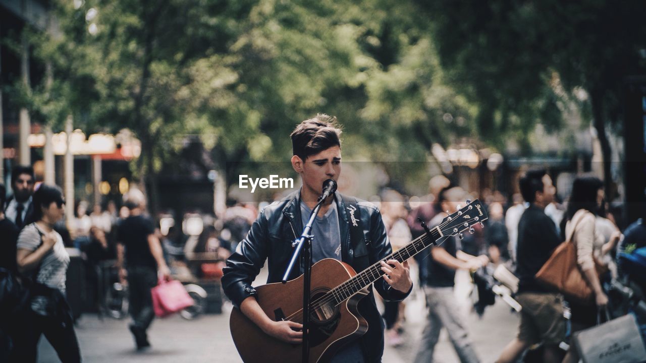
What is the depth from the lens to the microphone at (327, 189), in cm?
376.6
